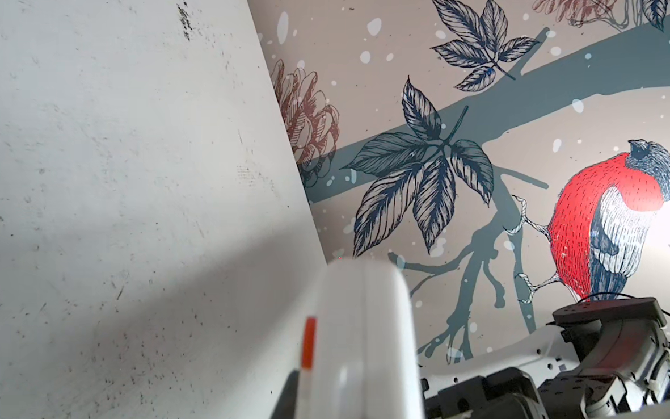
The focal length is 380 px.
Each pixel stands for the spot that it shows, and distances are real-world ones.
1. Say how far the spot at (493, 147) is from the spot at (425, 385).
45.7 cm
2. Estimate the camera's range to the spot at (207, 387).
35.9 cm
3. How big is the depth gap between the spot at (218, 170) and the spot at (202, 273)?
8.2 cm
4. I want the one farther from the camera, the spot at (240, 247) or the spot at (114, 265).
the spot at (240, 247)
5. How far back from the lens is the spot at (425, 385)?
44.8 cm
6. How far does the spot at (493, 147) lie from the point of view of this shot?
72.8 cm
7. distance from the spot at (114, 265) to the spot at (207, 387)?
13.6 cm
